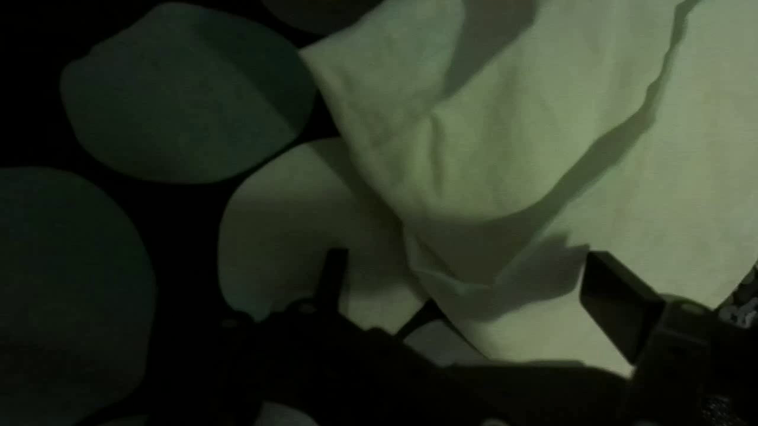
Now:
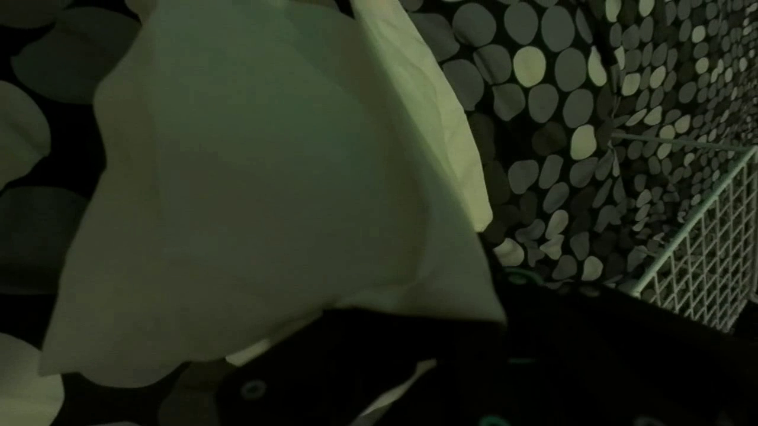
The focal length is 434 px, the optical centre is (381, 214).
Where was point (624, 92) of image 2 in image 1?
out of view
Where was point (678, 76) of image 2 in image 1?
out of view
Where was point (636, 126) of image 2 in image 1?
out of view
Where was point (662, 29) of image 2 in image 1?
out of view
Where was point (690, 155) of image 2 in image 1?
out of view
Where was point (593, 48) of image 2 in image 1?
out of view
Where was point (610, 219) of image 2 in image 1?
out of view
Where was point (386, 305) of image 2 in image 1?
on the gripper
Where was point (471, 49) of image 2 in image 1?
out of view
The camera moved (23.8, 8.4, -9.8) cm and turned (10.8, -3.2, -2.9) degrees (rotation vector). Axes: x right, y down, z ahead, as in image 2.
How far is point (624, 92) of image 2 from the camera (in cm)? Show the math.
Match in image 1: out of view, so can't triangulate
Depth ≈ 54.4 cm
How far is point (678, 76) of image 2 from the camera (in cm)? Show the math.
Match in image 1: out of view, so can't triangulate
Depth ≈ 58.8 cm
